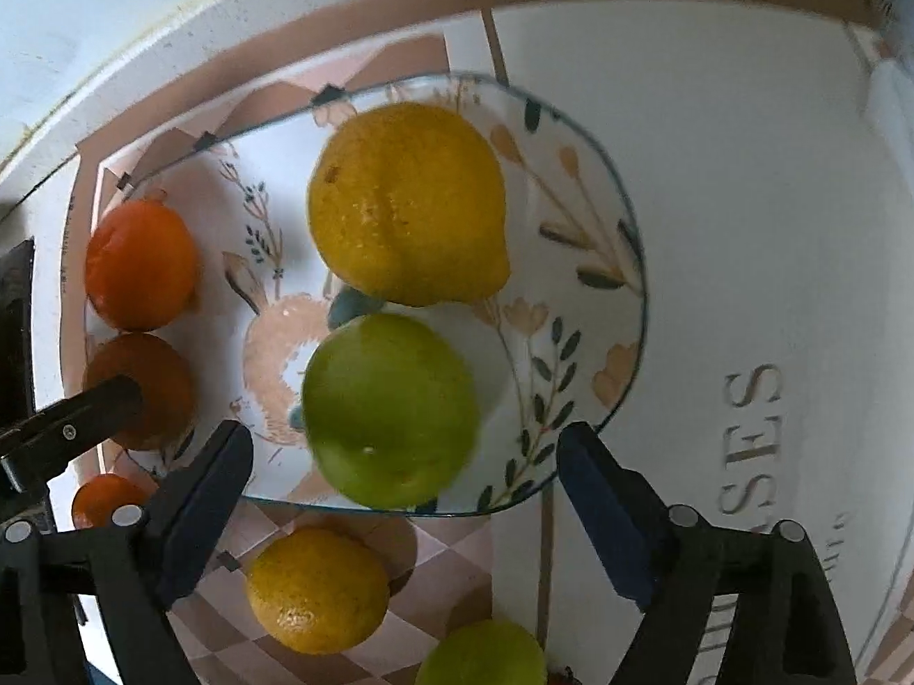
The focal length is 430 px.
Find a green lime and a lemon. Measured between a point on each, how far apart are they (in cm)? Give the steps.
Green lime: at (389, 411), depth ≈ 11.9 cm
Lemon: at (406, 202), depth ≈ 10.7 cm
Gap in the image plane ≈ 5.6 cm
Depth gap = 11.9 - 10.7 = 1.2 cm
Straight-line distance = sqrt(gap in the image plane^2 + depth gap^2) = sqrt(5.6^2 + 1.2^2) = 5.7 cm
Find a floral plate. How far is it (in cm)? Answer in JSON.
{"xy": [608, 289], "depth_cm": 12.8}
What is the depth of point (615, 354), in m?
0.123
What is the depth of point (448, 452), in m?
0.123
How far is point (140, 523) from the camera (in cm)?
6.6
